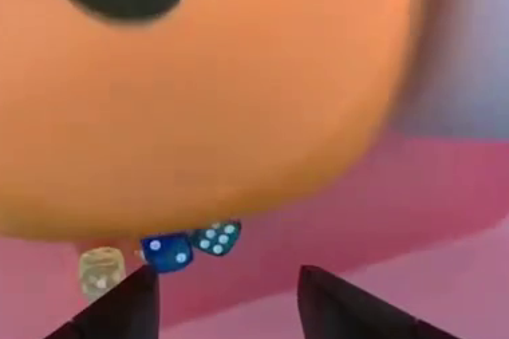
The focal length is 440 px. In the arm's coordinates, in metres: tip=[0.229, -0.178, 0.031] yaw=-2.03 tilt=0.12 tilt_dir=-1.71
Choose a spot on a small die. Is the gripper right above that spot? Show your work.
Small die: pixel (166, 248)
Spot straight below the gripper: (215, 235)
Offset right in the picture ≈ -0.017 m
Offset up in the picture ≈ 0.002 m
Picture right, in the arm's axes = (cos(yaw), sin(yaw)) = (cos(-2.03), sin(-2.03)) = (-0.443, -0.896)
Picture up, in the arm's axes = (-sin(yaw), cos(yaw)) = (0.896, -0.443)
Move = offset right × picture right + offset up × picture up = -0.017 × (-0.443, -0.896) + 0.002 × (0.896, -0.443) = (0.009, 0.014) m
Goal = tip + move = (0.229, -0.178) + (0.009, 0.014) = (0.238, -0.164) m
Length of the move = √(0.009² + 0.014²) = 0.017 m
Lined up (within 0.02 m)? 0.017 < 0.02, so yes
